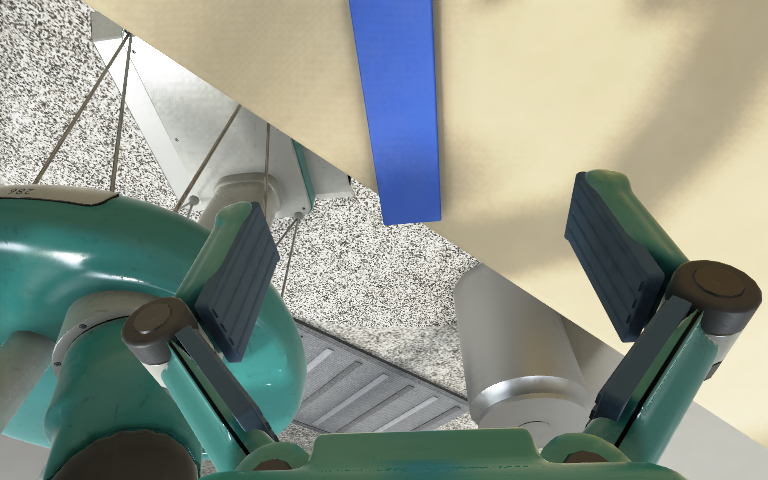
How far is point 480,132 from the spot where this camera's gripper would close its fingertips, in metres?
0.204

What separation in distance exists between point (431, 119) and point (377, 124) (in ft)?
0.127

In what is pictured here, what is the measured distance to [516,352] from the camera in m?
1.234

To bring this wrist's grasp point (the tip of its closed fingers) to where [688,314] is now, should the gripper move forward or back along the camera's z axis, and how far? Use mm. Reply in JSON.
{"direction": "back", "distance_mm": 51}

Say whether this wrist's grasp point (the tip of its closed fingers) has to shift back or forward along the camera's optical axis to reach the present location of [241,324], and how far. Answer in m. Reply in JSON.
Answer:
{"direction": "back", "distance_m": 0.022}

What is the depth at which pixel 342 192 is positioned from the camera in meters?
1.180

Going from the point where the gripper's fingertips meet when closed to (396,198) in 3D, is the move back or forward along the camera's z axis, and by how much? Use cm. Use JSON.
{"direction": "forward", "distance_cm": 20.6}

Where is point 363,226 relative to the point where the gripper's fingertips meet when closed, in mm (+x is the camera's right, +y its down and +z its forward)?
(-81, -39, 1314)

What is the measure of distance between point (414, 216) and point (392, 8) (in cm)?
15.8

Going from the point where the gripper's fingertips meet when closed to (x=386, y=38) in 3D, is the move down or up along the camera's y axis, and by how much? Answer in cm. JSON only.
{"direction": "up", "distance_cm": 11.9}

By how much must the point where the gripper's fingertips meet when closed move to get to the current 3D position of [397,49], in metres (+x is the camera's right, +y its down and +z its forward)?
(-0.001, -0.114, 0.131)

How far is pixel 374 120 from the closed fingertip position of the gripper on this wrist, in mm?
181

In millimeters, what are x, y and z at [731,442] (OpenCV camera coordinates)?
(862, 502, 1035)

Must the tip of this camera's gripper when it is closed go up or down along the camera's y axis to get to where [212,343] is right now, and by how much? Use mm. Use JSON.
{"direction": "down", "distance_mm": 36}

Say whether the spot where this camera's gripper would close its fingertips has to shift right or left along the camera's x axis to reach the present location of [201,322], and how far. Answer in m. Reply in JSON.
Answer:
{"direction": "left", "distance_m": 0.057}

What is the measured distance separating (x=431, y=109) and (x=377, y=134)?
4.3 cm

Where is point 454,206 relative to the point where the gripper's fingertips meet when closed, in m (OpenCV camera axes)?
(0.051, -0.021, 0.224)

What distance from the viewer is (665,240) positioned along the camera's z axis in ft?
0.318

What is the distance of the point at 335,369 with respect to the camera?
1996 millimetres

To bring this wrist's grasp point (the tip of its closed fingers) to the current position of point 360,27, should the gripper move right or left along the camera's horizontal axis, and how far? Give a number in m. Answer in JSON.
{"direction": "left", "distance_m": 0.025}
